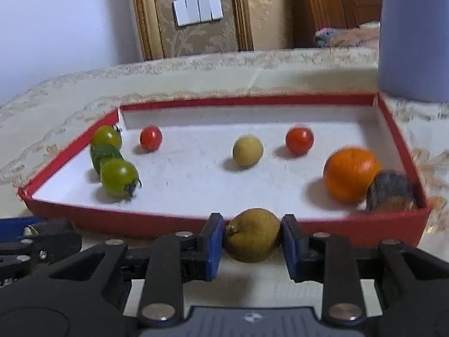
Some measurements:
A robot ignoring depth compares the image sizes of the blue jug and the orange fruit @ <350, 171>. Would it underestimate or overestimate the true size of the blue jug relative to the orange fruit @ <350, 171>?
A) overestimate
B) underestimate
B
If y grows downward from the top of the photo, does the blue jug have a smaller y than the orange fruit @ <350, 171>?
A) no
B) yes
B
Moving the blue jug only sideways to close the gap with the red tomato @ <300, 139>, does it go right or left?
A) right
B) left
B
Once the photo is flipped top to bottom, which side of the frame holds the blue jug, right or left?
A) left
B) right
B
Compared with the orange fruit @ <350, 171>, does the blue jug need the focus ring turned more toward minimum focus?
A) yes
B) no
B
